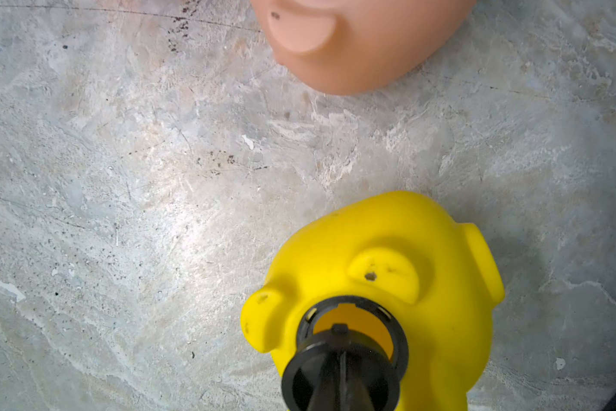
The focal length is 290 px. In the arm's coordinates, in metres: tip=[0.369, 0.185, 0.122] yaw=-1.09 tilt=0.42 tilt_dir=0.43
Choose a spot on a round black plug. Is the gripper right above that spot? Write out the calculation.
Round black plug: pixel (304, 379)
Spot straight below the gripper: (332, 269)
Offset right in the picture ≈ -0.011 m
Offset up in the picture ≈ -0.001 m
Picture right, in the arm's axes = (cos(yaw), sin(yaw)) = (cos(-1.09), sin(-1.09)) = (0.462, -0.887)
Picture up, in the arm's axes = (-sin(yaw), cos(yaw)) = (0.887, 0.462)
Move = offset right × picture right + offset up × picture up = -0.011 × (0.462, -0.887) + (-0.001) × (0.887, 0.462) = (-0.006, 0.009) m
Target = tip + move = (0.369, 0.185) + (-0.006, 0.009) = (0.363, 0.194) m
Distance to move = √((-0.006)² + 0.009²) = 0.011 m
Lined up (within 0.02 m)? 0.011 < 0.02, so yes
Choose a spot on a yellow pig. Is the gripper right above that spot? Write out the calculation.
Yellow pig: pixel (442, 308)
Spot straight below the gripper: (332, 269)
Offset right in the picture ≈ 0.044 m
Offset up in the picture ≈ 0.010 m (as if seen from straight overhead; perspective puts the point's pixel below the landing spot)
Picture right, in the arm's axes = (cos(yaw), sin(yaw)) = (cos(-1.09), sin(-1.09)) = (0.462, -0.887)
Picture up, in the arm's axes = (-sin(yaw), cos(yaw)) = (0.887, 0.462)
Move = offset right × picture right + offset up × picture up = 0.044 × (0.462, -0.887) + 0.010 × (0.887, 0.462) = (0.029, -0.034) m
Target = tip + move = (0.369, 0.185) + (0.029, -0.034) = (0.398, 0.151) m
Distance to move = √(0.029² + (-0.034)²) = 0.045 m
Lined up (within 0.02 m)? 0.045 ≥ 0.02, so no
